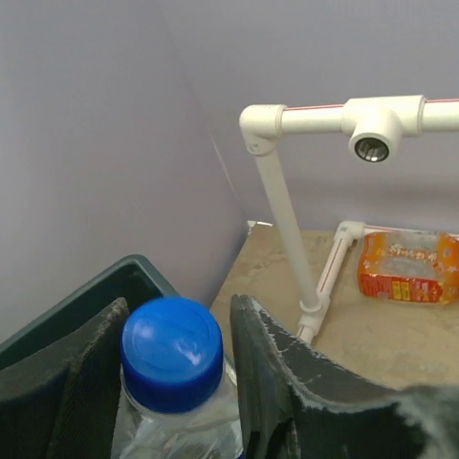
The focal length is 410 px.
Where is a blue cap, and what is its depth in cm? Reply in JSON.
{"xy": [173, 335], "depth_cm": 11.6}
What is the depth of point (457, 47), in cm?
47.0
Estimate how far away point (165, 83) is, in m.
0.649
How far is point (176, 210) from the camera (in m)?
0.711
